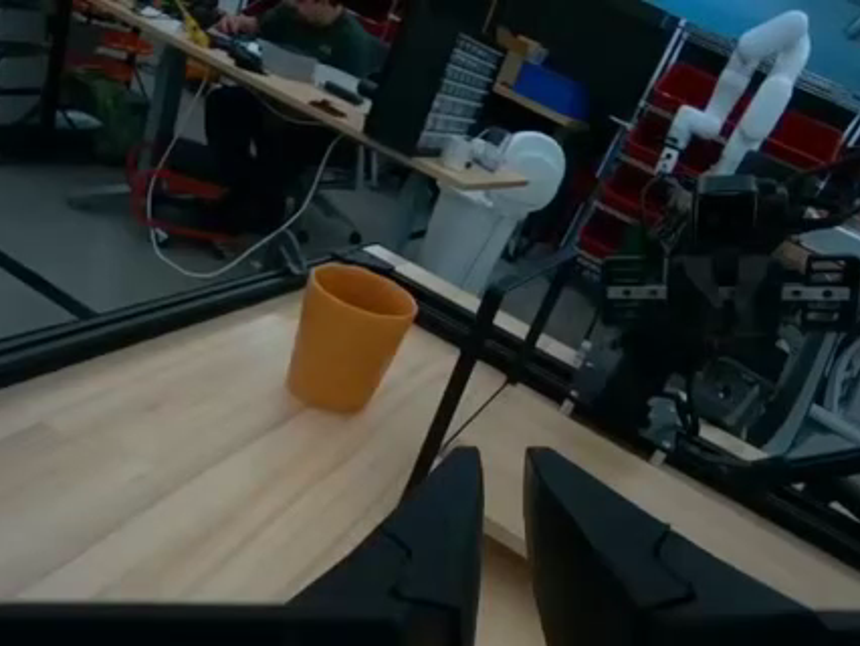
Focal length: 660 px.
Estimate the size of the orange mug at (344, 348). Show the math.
Actual size: about 12.2 cm
Opposite edges: (325, 409), (370, 271)
Size in pixels = sqrt((370 - 325)^2 + (409 - 271)^2) = 145 px
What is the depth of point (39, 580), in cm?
31.0
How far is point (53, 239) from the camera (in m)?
2.29
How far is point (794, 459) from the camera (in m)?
0.71
